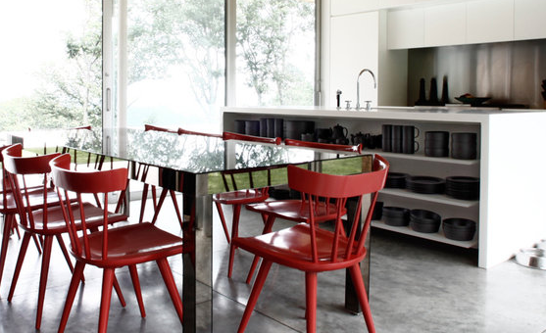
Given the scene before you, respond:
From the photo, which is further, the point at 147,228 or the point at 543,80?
the point at 543,80

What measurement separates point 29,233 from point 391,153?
2411 mm

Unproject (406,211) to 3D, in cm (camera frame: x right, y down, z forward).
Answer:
(91, 29, 401)

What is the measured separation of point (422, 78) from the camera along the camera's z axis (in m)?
7.13

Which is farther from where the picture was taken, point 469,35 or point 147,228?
point 469,35

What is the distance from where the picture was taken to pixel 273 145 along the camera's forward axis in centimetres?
314

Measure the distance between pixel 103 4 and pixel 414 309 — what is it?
4.07 m

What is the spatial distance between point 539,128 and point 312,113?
1.58 metres

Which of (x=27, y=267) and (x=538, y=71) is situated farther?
(x=538, y=71)

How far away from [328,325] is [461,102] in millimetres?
4550

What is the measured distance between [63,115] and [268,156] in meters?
3.30

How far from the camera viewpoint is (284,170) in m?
2.40

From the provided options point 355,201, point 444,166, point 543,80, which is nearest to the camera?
point 355,201

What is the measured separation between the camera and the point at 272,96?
22.8 feet

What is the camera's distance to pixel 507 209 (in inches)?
146

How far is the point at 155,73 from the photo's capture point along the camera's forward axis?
5712 millimetres

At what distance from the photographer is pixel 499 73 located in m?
6.49

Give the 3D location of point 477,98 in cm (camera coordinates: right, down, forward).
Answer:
(228, -81, 640)

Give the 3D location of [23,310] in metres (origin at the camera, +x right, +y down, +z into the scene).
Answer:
(-1.24, 0.70, 2.68)

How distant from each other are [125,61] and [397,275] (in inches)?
134

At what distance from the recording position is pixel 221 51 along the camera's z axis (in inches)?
251

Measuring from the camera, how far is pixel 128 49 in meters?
5.37

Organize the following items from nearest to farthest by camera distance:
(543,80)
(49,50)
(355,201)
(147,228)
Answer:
(147,228), (355,201), (49,50), (543,80)
